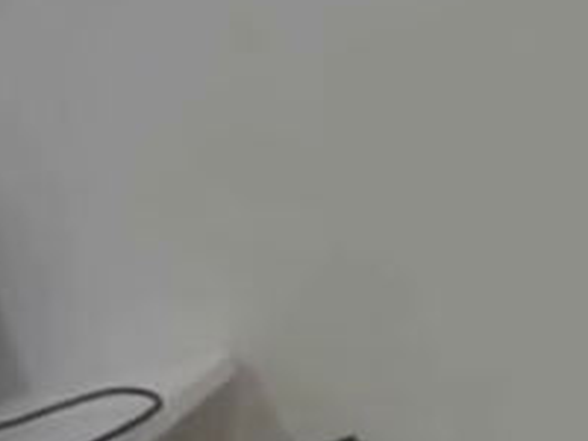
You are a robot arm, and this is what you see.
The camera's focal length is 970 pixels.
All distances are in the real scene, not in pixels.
Between the point at (357, 377) and the point at (77, 421), the distance is 203 mm.
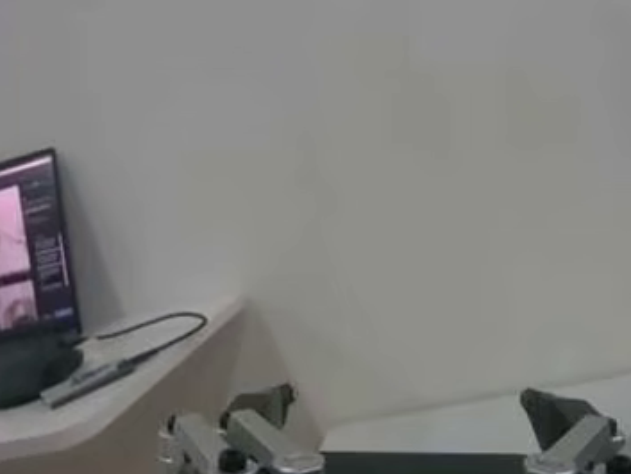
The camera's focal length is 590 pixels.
Between the point at (451, 410) and the point at (381, 444), the distance is 101 mm.
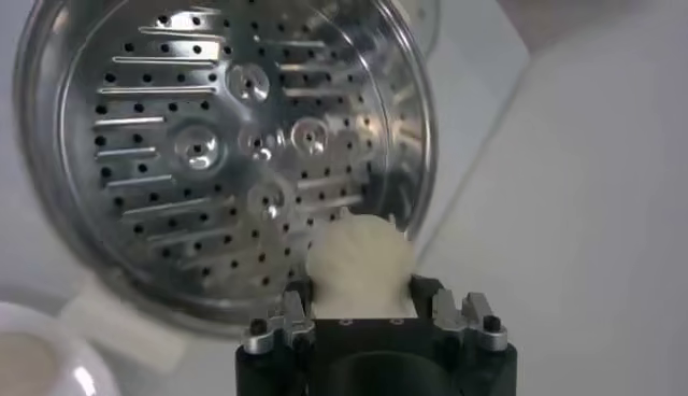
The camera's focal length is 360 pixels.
Between the point at (188, 125) and the perforated tray at (231, 151), the distance is 41 mm.
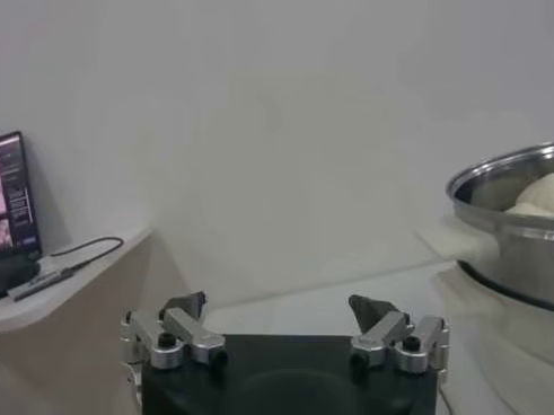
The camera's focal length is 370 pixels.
Between the point at (337, 213) and the steamer at (545, 254), the distance is 448 mm.
